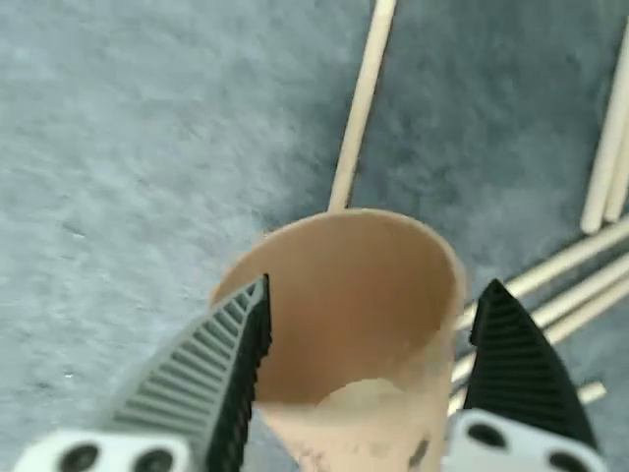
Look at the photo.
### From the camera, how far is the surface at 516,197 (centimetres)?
18.0cm

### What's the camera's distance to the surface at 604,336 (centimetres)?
20.5cm

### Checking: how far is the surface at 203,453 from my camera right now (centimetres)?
7.5cm

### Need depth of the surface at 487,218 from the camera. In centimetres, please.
18.3cm

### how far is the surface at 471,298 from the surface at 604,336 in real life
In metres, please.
0.063m

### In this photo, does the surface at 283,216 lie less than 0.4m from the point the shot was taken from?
yes

